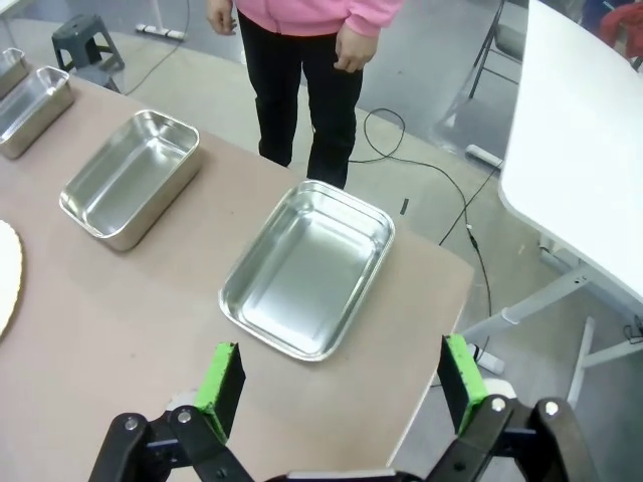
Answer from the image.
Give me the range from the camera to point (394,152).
169.1 cm
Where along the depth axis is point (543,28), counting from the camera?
83.0 cm
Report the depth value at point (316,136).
116.9 cm
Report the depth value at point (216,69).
190.1 cm
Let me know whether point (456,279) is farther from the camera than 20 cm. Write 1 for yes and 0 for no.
1
